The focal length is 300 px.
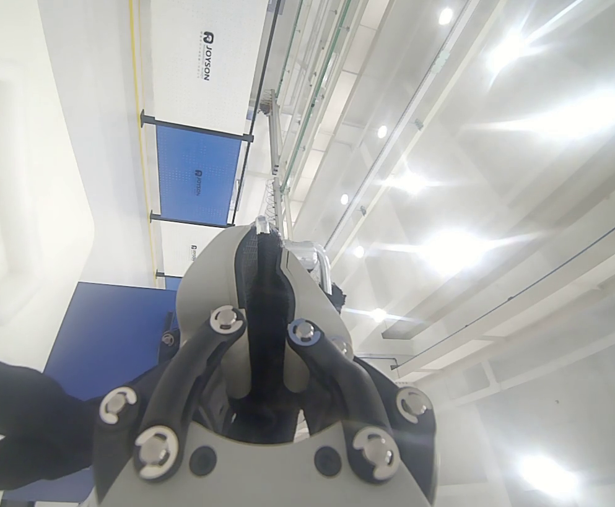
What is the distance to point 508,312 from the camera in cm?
419.2

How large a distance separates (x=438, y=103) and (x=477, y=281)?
2.602 meters

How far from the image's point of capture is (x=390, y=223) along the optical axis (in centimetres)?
538.0

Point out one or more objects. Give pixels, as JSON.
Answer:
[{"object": "lock", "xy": [315, 263]}]

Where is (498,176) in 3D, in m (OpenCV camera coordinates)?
(2.490, -1.009, 4.097)

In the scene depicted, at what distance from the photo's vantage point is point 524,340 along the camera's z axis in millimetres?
4347

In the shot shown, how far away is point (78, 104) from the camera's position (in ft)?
5.030

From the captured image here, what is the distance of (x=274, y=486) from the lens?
0.185 ft

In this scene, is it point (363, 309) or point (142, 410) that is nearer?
point (142, 410)

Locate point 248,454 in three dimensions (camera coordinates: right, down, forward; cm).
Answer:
(-1.2, 4.3, 6.1)

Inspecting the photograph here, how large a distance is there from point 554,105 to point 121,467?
15.786 feet

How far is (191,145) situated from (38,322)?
304.5 centimetres

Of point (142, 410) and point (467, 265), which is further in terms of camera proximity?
point (467, 265)

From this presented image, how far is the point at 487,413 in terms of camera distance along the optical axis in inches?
184.87

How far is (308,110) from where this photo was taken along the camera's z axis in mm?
5816

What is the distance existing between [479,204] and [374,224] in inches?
69.06

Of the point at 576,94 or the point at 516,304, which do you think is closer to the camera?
the point at 576,94

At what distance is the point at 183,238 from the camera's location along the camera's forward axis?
393.9 cm
